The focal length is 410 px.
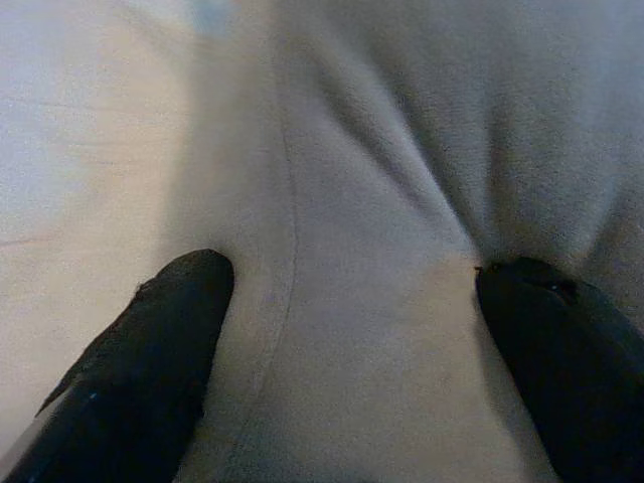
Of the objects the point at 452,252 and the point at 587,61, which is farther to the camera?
the point at 452,252

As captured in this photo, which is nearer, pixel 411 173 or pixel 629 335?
pixel 629 335

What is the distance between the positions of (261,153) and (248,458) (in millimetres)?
68

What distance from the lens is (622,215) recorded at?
0.282 feet

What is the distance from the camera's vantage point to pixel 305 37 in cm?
8.9

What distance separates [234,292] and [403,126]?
53 millimetres

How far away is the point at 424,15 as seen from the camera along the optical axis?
7.9 cm

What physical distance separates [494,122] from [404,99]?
0.77 inches

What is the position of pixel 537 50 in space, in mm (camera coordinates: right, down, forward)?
(42, -37, 80)

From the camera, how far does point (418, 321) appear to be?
0.310 ft

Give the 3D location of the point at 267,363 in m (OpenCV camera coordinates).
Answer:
(-0.012, 0.026, 0.086)

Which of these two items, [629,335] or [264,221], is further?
[264,221]

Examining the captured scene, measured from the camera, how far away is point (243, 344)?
8.8 centimetres

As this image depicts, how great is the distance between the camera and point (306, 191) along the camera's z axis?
97 mm

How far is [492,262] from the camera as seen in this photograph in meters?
0.10

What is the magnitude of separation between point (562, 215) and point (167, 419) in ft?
0.29

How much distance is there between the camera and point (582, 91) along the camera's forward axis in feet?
0.27

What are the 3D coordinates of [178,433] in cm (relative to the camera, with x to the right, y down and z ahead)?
(-2.4, 3.1, 6.6)

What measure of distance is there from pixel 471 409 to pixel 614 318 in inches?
1.30

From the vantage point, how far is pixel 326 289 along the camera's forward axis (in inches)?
3.67

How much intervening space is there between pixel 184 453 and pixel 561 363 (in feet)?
0.22
